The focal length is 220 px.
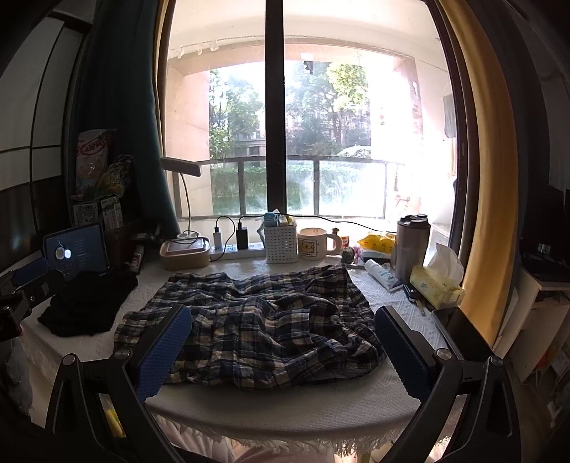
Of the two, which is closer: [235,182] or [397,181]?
[397,181]

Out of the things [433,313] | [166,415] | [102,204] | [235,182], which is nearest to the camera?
[166,415]

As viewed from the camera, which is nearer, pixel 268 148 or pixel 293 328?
pixel 293 328

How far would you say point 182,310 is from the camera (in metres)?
0.10

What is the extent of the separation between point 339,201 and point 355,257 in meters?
1.61

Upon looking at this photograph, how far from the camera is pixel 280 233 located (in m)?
0.64

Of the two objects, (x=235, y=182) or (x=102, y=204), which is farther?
(x=235, y=182)

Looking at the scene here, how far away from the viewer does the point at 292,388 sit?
256 mm

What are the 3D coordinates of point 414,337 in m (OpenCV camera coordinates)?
(0.056, 0.040, 0.076)

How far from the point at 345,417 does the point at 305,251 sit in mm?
507

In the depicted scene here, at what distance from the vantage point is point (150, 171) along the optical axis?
1.974 ft

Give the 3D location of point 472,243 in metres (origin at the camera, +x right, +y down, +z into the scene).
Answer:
(0.683, -0.002, 0.574)

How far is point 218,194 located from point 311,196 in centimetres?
96.4

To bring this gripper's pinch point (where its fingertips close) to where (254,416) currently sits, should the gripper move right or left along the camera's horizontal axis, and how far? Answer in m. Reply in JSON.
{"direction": "left", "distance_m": 0.037}

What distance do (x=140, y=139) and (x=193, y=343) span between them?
2.111 ft

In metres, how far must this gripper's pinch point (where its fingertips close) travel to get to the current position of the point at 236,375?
0.17

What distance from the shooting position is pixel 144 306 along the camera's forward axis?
43.3 cm

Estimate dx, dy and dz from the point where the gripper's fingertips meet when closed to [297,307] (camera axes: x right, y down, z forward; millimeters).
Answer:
(24, 74, 240)

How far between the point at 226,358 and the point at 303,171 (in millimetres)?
2048

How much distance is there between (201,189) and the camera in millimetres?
2187

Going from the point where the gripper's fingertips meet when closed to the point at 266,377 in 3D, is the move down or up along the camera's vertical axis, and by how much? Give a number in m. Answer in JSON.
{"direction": "down", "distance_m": 0.133}

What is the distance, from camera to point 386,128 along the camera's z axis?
1.56m

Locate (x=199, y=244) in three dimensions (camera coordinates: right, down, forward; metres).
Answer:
(-0.264, 0.000, 0.662)

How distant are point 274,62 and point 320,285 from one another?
0.74 metres

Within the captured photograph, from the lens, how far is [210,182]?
216.7 cm

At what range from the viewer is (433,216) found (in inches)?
68.04

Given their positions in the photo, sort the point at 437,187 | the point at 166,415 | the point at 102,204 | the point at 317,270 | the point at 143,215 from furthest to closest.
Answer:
the point at 437,187 > the point at 143,215 > the point at 102,204 > the point at 317,270 > the point at 166,415
